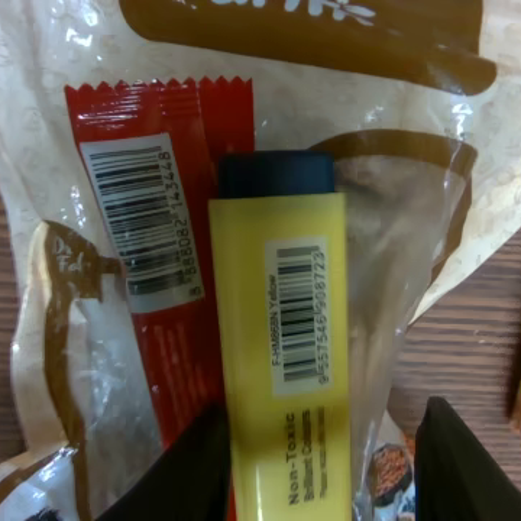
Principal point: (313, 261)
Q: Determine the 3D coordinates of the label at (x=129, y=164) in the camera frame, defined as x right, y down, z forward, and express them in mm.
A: (-34, -18, 88)
